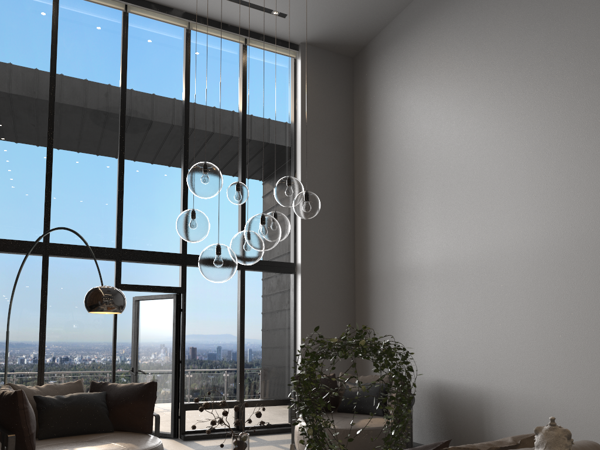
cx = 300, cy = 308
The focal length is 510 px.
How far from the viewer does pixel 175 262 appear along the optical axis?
23.0 ft

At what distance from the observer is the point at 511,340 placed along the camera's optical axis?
5321 millimetres

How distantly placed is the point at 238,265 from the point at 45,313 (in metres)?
2.60

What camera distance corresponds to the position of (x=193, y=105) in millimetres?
7400

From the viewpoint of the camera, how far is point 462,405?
5.91 meters

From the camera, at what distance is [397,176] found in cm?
719

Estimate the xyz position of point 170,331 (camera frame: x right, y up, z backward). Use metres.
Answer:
(-1.80, -0.33, -7.13)

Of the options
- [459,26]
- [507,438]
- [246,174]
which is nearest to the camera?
[507,438]

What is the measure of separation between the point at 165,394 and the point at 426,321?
3659mm

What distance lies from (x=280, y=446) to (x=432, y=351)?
7.33 ft

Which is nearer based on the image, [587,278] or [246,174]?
[587,278]

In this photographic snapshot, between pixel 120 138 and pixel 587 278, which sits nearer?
pixel 587 278

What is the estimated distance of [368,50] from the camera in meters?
7.98

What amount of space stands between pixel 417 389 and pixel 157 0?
20.7ft

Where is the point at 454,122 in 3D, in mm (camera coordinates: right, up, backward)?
(1867, 2254, -6203)

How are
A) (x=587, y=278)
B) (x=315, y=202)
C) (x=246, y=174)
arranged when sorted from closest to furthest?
(x=315, y=202)
(x=587, y=278)
(x=246, y=174)

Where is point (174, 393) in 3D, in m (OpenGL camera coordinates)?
(-1.70, -1.15, -6.96)

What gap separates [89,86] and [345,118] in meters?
3.79

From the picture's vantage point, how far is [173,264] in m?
7.04

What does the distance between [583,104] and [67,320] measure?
20.2 ft

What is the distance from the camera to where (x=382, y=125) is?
7.56 metres

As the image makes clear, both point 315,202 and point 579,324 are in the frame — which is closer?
point 315,202

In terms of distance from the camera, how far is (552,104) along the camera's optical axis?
16.3 feet
